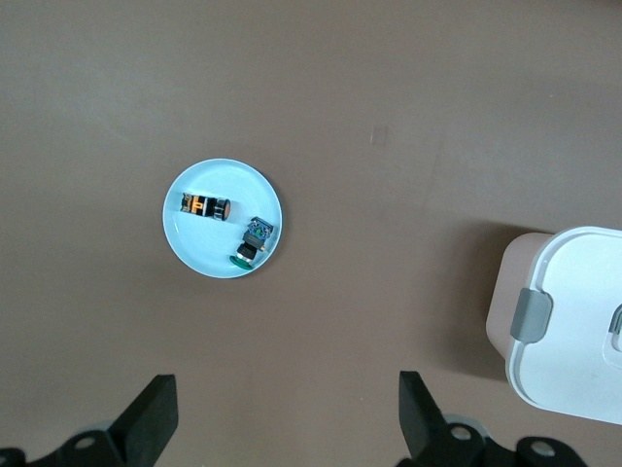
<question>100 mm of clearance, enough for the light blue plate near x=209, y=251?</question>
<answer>no</answer>
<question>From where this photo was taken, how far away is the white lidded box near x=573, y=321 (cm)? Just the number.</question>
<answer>44.9</answer>
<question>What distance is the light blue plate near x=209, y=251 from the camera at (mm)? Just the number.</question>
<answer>606</answer>
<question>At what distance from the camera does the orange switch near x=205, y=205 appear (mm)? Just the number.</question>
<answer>563</answer>
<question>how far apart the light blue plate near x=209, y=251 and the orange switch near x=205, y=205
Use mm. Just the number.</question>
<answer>82</answer>
